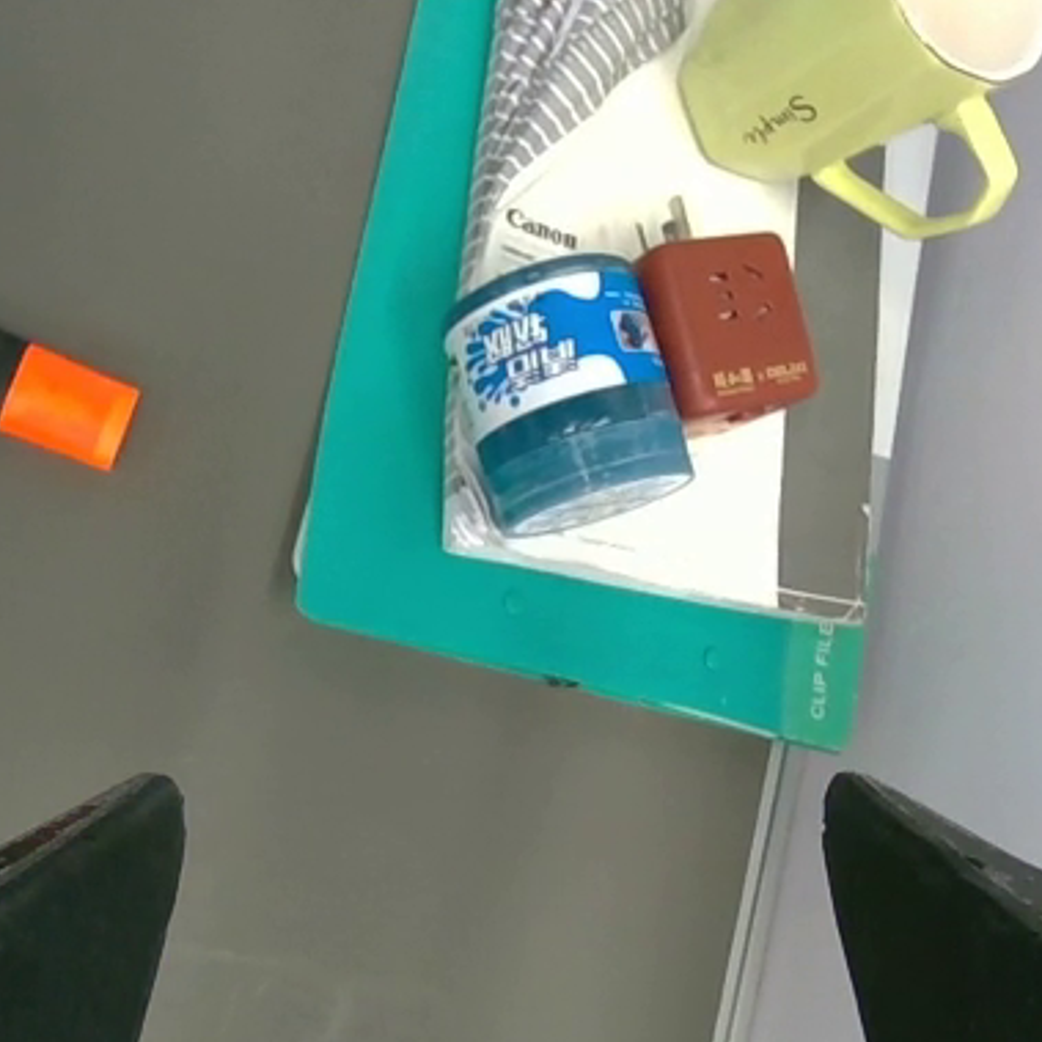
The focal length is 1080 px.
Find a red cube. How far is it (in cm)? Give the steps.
Pixel: (724, 334)
Opposite edges: (704, 237), (757, 417)
Size in the image = √((757 − 704)² + (417 − 237)²) = 188 px
True size ≈ 6.0 cm
Depth = focal length × true size ÷ size in the image = 1080 × 6.0 ÷ 188 = 34.5 cm
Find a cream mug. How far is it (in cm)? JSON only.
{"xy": [856, 75], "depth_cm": 34.2}
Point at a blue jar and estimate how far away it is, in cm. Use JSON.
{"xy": [570, 394], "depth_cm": 31.4}
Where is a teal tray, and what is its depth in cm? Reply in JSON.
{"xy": [553, 630], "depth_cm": 37.9}
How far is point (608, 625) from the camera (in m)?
0.390
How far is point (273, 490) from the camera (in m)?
0.352
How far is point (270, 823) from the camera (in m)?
0.351
